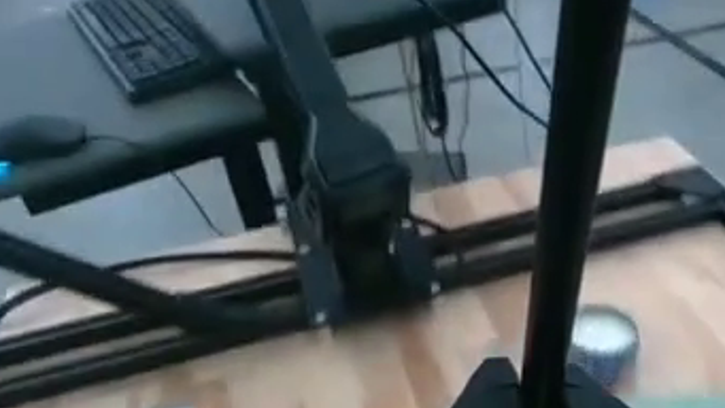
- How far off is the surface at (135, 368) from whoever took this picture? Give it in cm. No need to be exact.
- 64 centimeters
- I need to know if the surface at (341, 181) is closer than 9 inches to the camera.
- no
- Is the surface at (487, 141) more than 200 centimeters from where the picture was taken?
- yes
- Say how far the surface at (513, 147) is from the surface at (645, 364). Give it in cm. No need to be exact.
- 212 centimeters
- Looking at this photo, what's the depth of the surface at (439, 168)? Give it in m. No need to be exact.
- 1.73 meters
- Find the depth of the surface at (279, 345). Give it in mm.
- 634 millimeters
